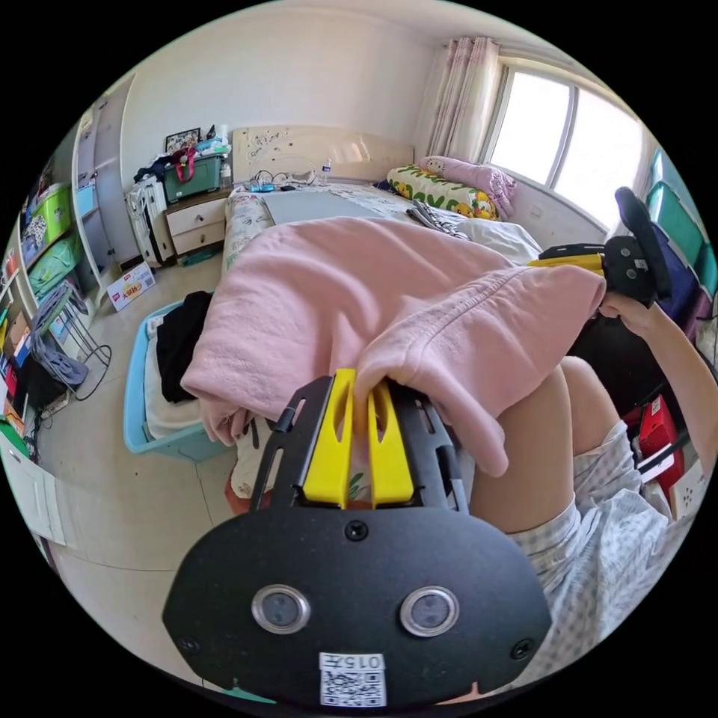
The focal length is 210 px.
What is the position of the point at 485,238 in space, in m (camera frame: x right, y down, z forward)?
(0.385, -0.400, 0.525)

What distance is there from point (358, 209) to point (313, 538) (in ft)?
3.807

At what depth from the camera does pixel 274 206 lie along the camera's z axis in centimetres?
81.1

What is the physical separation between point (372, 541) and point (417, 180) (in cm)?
215.6

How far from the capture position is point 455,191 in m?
1.152

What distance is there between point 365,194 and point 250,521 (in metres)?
1.839

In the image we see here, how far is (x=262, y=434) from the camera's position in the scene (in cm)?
21.5

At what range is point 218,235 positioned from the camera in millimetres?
1254

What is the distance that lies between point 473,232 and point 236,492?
2.859 feet

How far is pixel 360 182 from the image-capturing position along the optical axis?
73.08 inches

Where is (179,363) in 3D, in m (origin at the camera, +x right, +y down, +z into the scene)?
(-0.509, -0.006, 0.447)

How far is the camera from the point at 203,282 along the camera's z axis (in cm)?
116.3

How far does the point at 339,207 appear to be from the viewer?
0.852 m

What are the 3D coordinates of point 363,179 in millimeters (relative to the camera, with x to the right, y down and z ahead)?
(-4, -2142, 1843)

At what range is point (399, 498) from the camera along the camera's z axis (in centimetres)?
5.9

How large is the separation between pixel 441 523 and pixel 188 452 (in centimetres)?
70.1

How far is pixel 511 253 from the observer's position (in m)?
0.503

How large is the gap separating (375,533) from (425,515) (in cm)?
1.5
